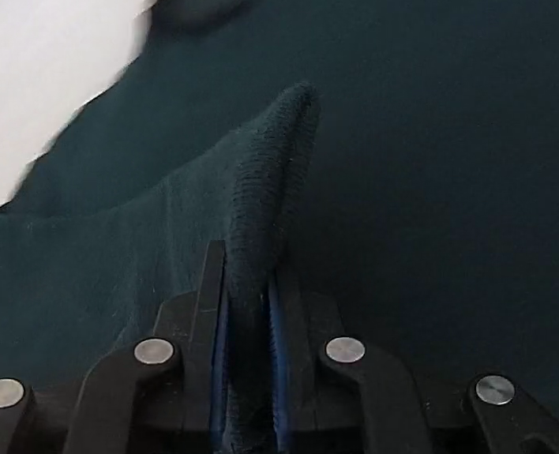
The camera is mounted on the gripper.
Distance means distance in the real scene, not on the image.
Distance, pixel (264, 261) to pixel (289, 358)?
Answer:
0.026 metres
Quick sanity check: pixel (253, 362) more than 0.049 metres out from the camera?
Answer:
yes
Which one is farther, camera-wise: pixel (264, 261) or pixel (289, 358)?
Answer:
pixel (264, 261)
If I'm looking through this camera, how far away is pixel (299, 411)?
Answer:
0.076 metres
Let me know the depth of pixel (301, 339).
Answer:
0.090 metres
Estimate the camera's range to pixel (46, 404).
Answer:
0.073 metres
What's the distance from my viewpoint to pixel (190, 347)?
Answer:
0.089 metres
